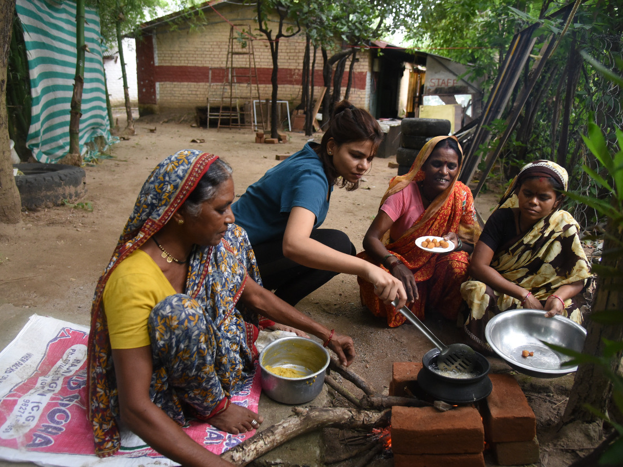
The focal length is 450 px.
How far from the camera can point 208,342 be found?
5.31ft

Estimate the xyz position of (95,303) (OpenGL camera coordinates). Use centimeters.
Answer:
(-73, -24, -150)

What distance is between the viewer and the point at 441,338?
2897 mm

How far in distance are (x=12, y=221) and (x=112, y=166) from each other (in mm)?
3581

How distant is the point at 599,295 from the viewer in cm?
152

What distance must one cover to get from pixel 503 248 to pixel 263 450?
1865 mm

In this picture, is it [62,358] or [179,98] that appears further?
[179,98]

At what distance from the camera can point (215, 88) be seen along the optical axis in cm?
1522

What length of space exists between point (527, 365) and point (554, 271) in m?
0.96

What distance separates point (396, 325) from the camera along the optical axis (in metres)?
3.03

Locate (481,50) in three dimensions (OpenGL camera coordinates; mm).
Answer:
(2717, 2927, -7165)

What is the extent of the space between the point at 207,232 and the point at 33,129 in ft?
18.3

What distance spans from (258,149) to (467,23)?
566 centimetres

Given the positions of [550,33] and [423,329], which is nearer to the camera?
[423,329]

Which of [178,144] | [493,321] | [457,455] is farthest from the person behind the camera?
[178,144]

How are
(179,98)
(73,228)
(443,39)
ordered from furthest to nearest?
(179,98) → (443,39) → (73,228)

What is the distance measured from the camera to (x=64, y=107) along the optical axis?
6719 mm

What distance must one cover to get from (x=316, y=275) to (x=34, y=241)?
2.70m

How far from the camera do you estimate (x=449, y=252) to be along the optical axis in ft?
9.36

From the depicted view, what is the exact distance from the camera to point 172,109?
1538 cm

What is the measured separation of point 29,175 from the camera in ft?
15.0

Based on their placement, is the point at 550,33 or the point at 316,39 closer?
the point at 550,33

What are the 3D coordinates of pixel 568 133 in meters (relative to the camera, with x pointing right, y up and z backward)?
(2.62, 1.02, -4.56)
